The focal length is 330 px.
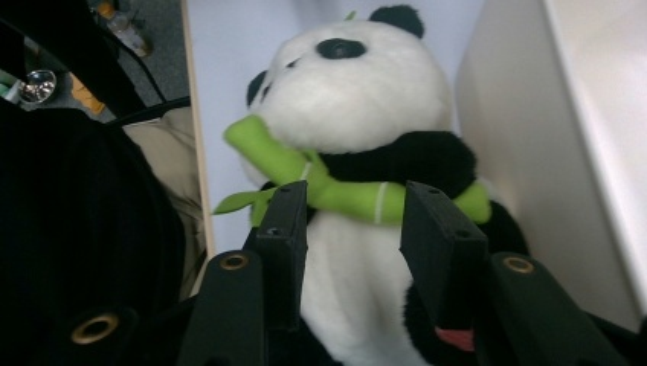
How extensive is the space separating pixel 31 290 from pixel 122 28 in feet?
3.530

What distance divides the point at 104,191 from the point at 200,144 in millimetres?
123

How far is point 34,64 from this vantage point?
1.177 metres

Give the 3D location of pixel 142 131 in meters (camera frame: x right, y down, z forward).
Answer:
(-0.222, -0.063, 0.406)

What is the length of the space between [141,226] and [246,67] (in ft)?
0.644

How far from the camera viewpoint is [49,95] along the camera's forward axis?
1.127 m

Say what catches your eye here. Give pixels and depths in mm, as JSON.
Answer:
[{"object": "green bamboo stalk", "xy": [336, 189], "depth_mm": 154}]

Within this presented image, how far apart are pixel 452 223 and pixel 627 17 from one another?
348mm

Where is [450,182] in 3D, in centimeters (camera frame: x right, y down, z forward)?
(5.8, 0.0, 15.0)

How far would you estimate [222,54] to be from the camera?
12.72 inches

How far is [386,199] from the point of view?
0.478ft

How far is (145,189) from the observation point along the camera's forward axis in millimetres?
367

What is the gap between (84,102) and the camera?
43.46 inches

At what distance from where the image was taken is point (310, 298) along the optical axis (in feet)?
0.493

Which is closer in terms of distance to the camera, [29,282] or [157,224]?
[29,282]

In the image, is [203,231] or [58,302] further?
[203,231]

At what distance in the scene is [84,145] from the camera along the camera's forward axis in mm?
352
